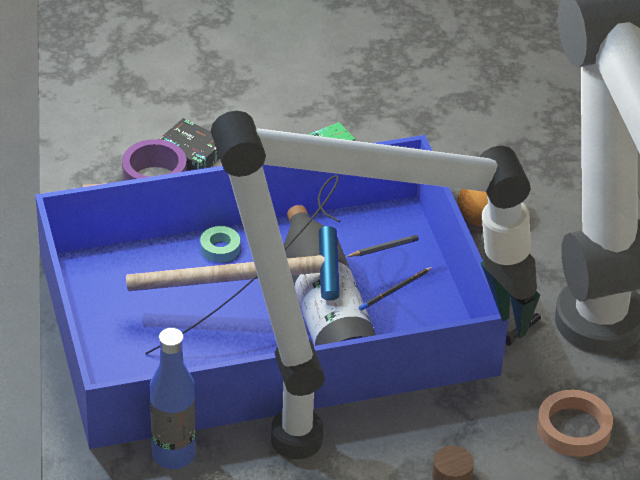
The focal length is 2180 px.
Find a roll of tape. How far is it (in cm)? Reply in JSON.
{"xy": [569, 442], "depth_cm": 301.2}
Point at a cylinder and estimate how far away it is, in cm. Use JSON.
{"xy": [452, 464], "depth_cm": 296.7}
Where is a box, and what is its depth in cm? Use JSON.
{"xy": [193, 144], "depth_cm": 343.2}
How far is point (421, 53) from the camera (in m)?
3.663
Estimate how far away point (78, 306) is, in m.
3.202
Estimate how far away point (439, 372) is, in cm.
309.2
